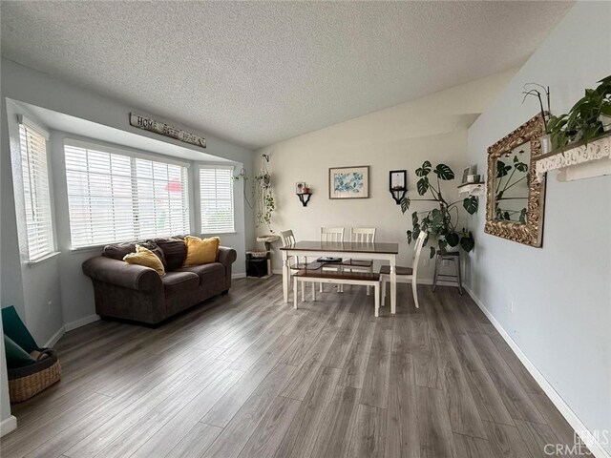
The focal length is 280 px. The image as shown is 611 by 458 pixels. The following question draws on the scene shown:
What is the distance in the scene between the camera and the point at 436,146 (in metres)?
4.43

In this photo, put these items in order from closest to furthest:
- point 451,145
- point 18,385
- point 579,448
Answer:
point 579,448 < point 18,385 < point 451,145

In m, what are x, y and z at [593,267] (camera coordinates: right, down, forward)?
(1.53, 0.21, 1.47)

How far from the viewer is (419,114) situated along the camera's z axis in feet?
14.6

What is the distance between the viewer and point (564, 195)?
1736 millimetres

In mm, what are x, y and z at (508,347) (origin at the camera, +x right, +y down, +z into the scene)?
(1831, 1073, 2496)

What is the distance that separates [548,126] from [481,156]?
2.26 meters

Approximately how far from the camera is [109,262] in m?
3.11

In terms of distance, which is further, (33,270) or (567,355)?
(33,270)

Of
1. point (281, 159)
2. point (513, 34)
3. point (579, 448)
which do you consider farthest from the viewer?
point (281, 159)

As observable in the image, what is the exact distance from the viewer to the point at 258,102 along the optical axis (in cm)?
354

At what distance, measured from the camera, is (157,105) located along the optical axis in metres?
3.21

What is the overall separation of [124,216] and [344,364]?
347cm

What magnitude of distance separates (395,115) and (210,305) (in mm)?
4119

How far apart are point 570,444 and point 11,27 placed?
420cm

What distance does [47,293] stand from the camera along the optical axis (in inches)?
106

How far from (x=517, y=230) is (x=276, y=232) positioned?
13.1ft

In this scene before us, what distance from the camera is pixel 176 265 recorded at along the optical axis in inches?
153

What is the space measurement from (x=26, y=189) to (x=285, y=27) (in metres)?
2.69

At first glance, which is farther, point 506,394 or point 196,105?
point 196,105

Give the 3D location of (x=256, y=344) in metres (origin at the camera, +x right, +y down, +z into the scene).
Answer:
(-0.47, 1.11, 2.64)

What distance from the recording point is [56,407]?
1.82 m

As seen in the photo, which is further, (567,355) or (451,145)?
(451,145)
